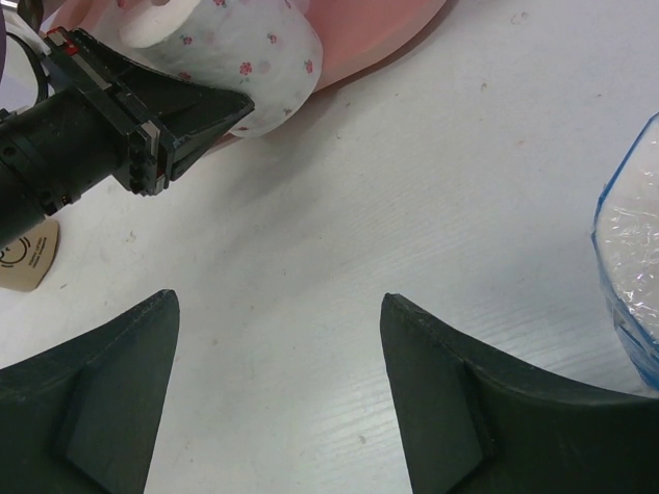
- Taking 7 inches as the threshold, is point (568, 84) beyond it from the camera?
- yep
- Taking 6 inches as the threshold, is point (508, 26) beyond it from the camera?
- yep
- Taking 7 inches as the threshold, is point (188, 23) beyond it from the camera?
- yep
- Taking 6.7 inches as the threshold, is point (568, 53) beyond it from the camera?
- yep
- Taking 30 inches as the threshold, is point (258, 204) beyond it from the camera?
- nope
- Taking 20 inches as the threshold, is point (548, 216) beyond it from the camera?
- nope
